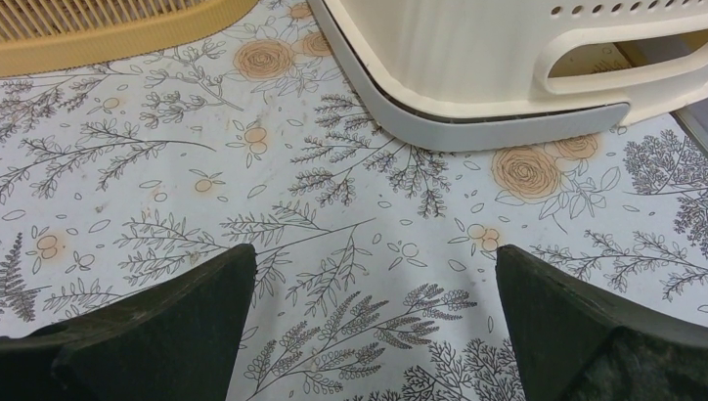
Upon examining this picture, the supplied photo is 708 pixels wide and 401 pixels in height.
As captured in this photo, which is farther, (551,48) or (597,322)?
(551,48)

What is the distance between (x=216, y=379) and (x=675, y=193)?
0.825ft

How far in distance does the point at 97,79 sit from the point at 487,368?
283 mm

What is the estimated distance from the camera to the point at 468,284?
0.202 metres

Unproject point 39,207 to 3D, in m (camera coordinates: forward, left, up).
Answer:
(0.227, 0.163, -0.004)

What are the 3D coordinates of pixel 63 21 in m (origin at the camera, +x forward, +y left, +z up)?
(0.278, 0.185, 0.115)

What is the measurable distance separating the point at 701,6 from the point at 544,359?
0.643 ft

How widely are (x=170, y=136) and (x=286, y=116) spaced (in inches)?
2.65

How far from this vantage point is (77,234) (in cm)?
21.8

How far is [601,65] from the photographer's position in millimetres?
265

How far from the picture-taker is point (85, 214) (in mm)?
224

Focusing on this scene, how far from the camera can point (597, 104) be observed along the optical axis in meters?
0.223

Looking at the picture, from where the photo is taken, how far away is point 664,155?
0.791 ft

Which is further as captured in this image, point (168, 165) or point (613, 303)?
point (168, 165)

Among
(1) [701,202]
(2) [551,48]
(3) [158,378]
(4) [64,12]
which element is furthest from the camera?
(4) [64,12]

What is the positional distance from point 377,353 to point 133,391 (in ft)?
0.403

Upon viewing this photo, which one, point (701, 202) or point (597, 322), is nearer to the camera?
point (597, 322)

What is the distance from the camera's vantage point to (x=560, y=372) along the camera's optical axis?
0.312 ft

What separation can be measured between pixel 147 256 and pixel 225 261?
106 mm

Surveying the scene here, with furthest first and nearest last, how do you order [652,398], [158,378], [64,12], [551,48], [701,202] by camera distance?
[64,12], [701,202], [551,48], [158,378], [652,398]

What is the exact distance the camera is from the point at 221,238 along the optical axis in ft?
0.711

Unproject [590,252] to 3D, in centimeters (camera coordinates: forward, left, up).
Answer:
(21.0, -12.1, -2.7)

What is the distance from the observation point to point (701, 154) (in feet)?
0.793
